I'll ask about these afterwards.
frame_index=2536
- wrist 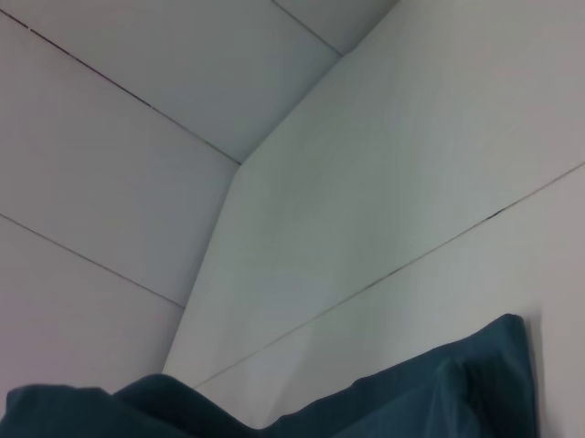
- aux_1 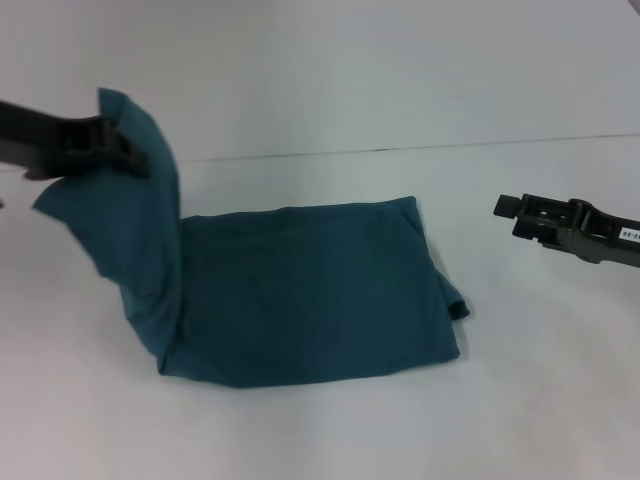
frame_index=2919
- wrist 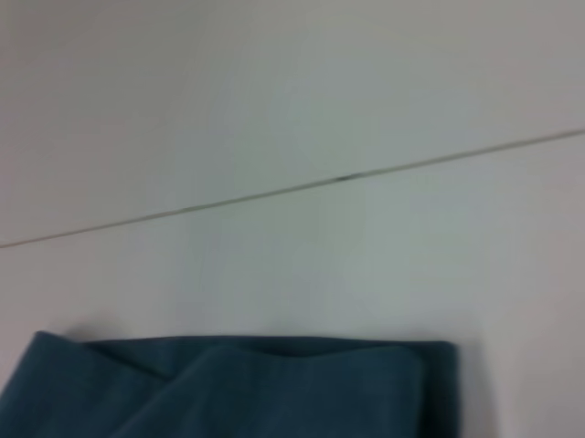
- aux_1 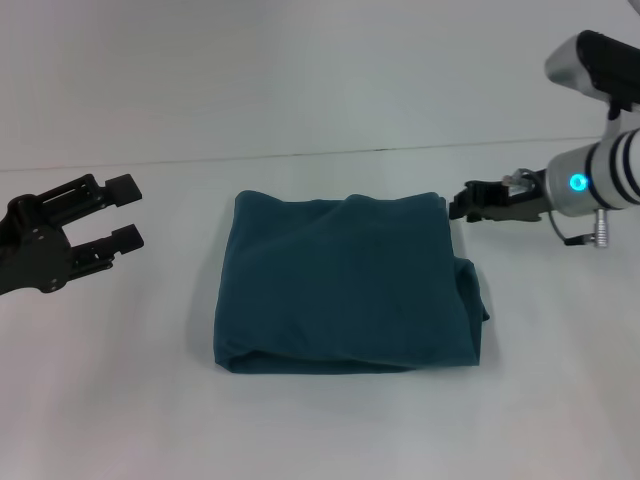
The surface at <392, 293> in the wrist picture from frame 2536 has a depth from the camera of 48.9 cm.
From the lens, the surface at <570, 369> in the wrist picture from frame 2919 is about 22.7 cm away.
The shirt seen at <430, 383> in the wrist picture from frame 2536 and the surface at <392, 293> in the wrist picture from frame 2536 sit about 12.3 cm from each other.
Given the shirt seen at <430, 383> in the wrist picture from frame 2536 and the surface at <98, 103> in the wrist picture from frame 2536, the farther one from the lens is the surface at <98, 103> in the wrist picture from frame 2536.
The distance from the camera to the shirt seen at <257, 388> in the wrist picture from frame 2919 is 27.9 cm.
